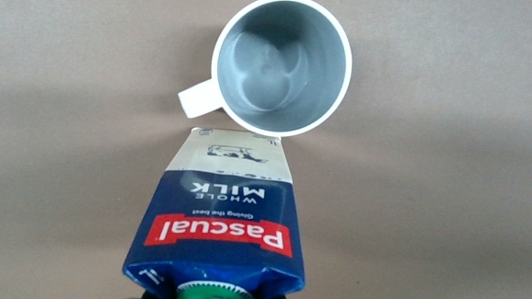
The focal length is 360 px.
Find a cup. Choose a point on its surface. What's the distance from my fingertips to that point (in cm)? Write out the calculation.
Where the fingertips would meet: at (217, 297), depth ~ 16.4 cm
Cup: at (282, 64), depth ~ 30.1 cm
Ahead = object depth - fingertip depth = 30.1 - 16.4 = 13.7 cm
Right of the fingertips ~ 4.6 cm
Down from the fingertips ~ -14.5 cm
Distance = sqrt(ahead**2 + right**2 + down**2) = sqrt(13.7**2 + 4.6**2 + (-14.5)**2) = 20.5 cm
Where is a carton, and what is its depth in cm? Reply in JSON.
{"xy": [219, 224], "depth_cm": 13.8}
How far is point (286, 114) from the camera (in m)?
0.27
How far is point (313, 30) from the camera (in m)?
0.24
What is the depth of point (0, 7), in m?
0.28
